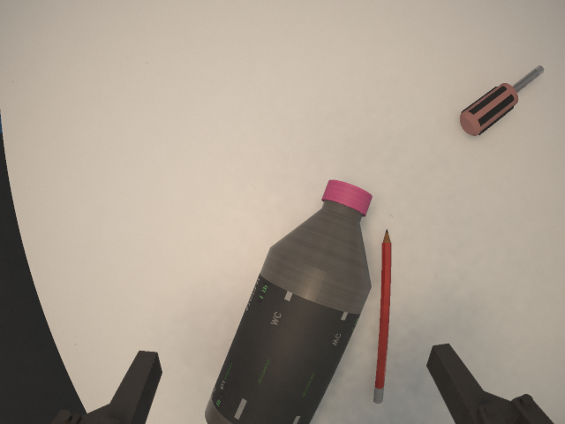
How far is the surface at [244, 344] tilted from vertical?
approx. 42°
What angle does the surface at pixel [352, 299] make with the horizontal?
approx. 40°
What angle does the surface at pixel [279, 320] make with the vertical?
approx. 68°
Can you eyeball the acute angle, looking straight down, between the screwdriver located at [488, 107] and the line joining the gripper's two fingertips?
approx. 34°
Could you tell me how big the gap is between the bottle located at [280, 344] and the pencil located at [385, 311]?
approx. 2.2 cm
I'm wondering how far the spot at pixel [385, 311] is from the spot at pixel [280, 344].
approx. 9.5 cm
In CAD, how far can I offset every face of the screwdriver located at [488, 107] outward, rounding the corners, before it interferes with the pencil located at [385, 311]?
approx. 10.3 cm
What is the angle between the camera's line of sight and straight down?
approx. 6°
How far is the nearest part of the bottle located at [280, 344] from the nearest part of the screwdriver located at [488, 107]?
approx. 10.5 cm
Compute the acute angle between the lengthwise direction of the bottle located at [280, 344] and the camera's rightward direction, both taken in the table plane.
approx. 69°
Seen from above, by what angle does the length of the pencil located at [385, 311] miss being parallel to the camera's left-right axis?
approx. 89°
